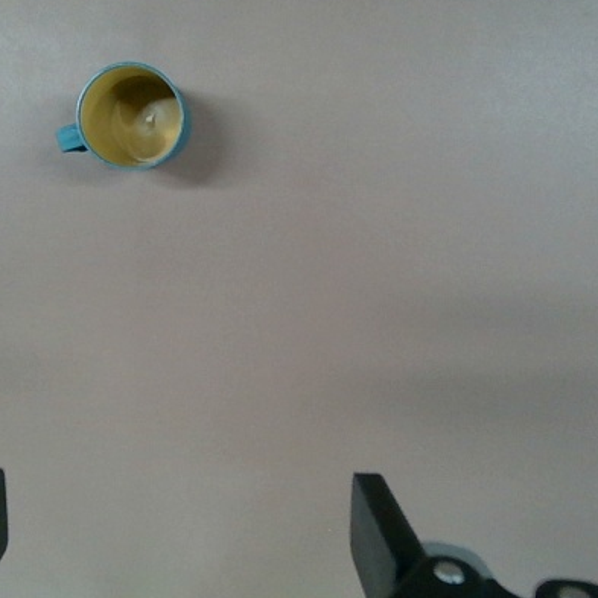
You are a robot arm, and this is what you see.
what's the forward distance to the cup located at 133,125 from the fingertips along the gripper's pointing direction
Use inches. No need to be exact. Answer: 16
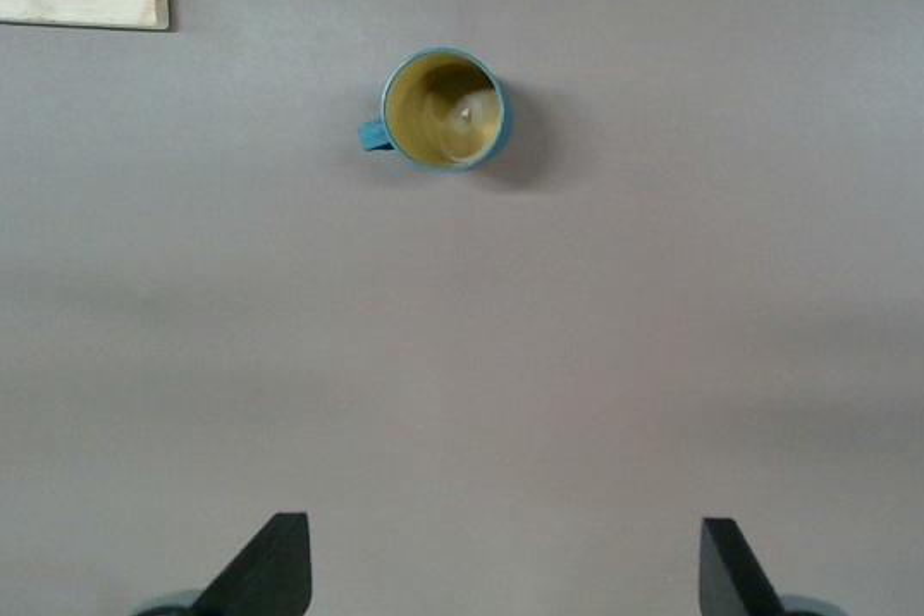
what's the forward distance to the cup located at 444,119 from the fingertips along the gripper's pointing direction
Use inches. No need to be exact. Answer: 16
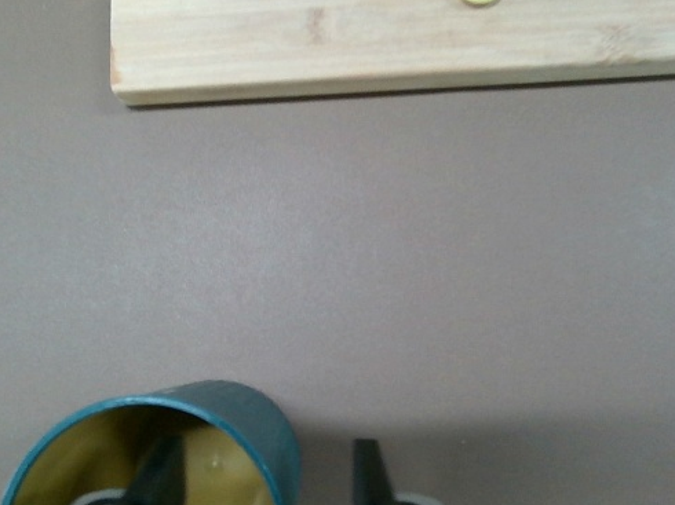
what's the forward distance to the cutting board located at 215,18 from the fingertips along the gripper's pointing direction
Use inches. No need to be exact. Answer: 4
